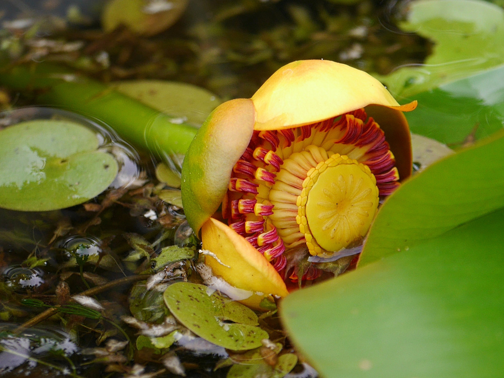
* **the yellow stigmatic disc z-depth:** 0.098 metres.
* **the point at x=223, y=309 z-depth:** 0.101 metres.
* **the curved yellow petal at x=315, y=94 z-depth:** 0.089 metres.
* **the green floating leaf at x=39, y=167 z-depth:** 0.124 metres.
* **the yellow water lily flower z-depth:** 0.098 metres.
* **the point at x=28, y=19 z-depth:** 0.168 metres.
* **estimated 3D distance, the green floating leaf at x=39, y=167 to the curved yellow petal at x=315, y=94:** 0.060 metres.
